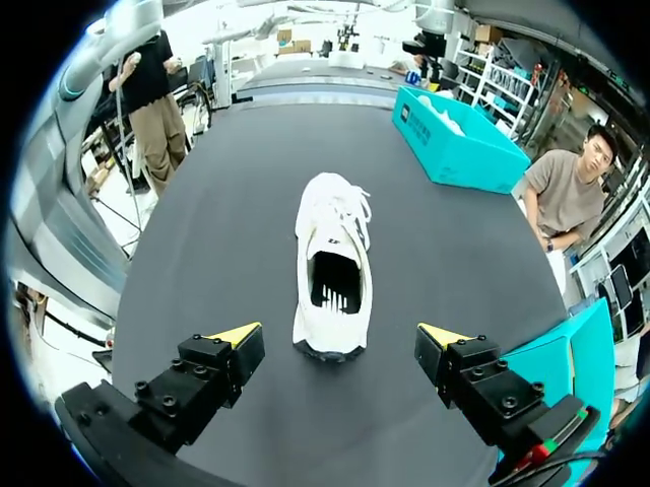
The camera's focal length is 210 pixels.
Q: depth check: the surface at (244, 233) vs the surface at (232, 190), which is farther
A: The surface at (232, 190).
Q: Say the depth of the surface at (248, 89).
A: 0.881 m.
Q: How far from the camera would you say the surface at (347, 331) is?
A: 0.165 m.
Q: I want to know how far the surface at (451, 260) is from the camera.
A: 0.336 m.
Q: Find the real distance, not the image one, between the surface at (347, 331) and the surface at (294, 170).
A: 0.366 m.
Q: Estimate how far from the lens the surface at (358, 156) is.
A: 0.474 m.
